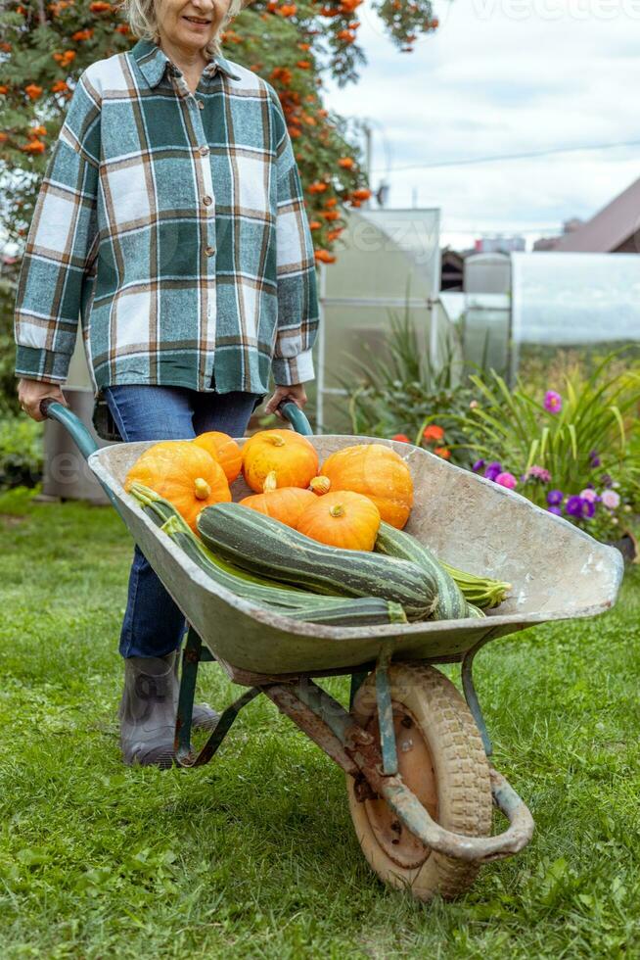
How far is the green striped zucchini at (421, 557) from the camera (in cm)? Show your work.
Edge pixels: (381, 522), (459, 619)
Actual size ≈ 21.8 cm
Apparent size = sqrt((459 - 381)^2 + (619 - 522)^2) = 124 px
Focal length ≈ 1050 px
Depth = focal length * actual size / apparent size = 1050 * 21.8 / 124 = 184.6 cm
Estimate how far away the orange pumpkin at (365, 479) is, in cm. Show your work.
Edge pixels: (323, 462), (411, 513)
Actual size ≈ 20.5 cm
Apparent size = sqrt((411 - 323)^2 + (513 - 462)^2) = 102 px
Depth = focal length * actual size / apparent size = 1050 * 20.5 / 102 = 211.0 cm
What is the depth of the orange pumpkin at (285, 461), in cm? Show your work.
Edge pixels: (242, 461), (319, 461)
Actual size ≈ 15.5 cm
Apparent size = 319 - 242 = 77 px
Depth = focal length * actual size / apparent size = 1050 * 15.5 / 77 = 211.4 cm
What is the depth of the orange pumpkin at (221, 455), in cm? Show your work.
Edge pixels: (203, 433), (239, 476)
Actual size ≈ 11.5 cm
Apparent size = sqrt((239 - 203)^2 + (476 - 433)^2) = 56 px
Depth = focal length * actual size / apparent size = 1050 * 11.5 / 56 = 215.6 cm
